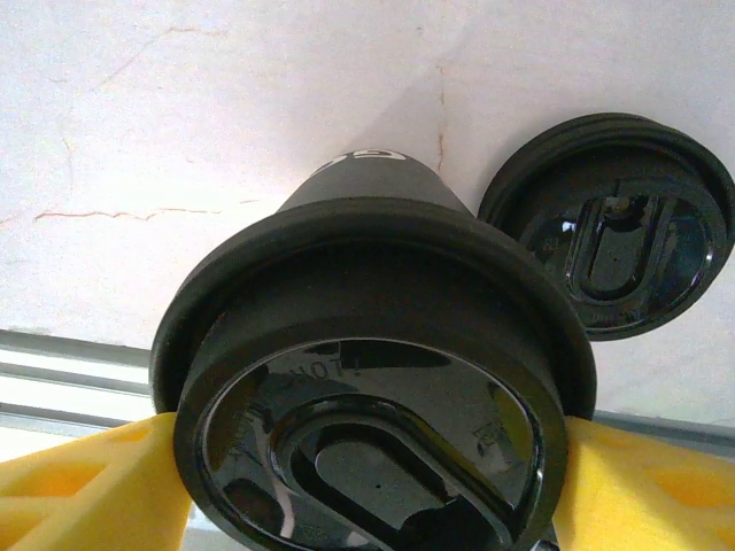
Q: So how far away from us is point x=341, y=149 in this picture?
A: about 172mm
Q: How far is point x=116, y=70 from point x=20, y=218?
A: about 81mm
Q: Say which is nearer to the lens: point x=326, y=272 or point x=116, y=70.
A: point x=326, y=272
Q: Point x=678, y=406 is how far from the camera?
A: about 230mm
Q: distance from camera to point x=20, y=218?
A: about 189mm
Q: what is distance of point x=647, y=318 to the camera
A: about 173mm
Q: distance from camera to point x=386, y=109?
A: about 165mm
